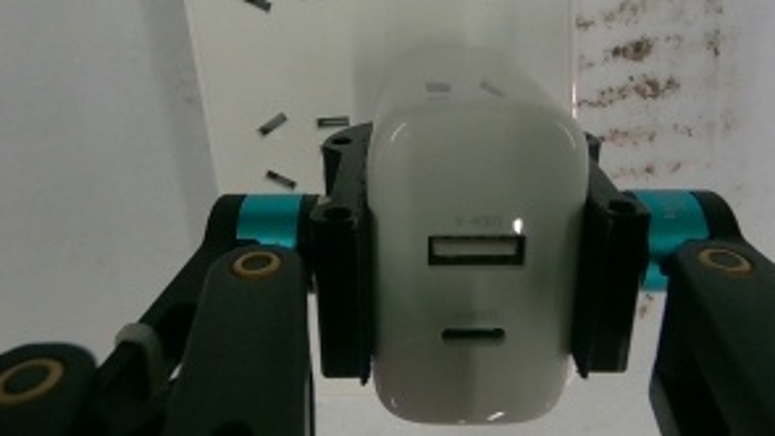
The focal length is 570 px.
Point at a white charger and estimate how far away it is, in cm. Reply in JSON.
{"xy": [479, 156], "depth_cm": 7.9}
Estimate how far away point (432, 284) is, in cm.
8.4
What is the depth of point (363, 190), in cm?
8.6
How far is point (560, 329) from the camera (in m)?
0.087
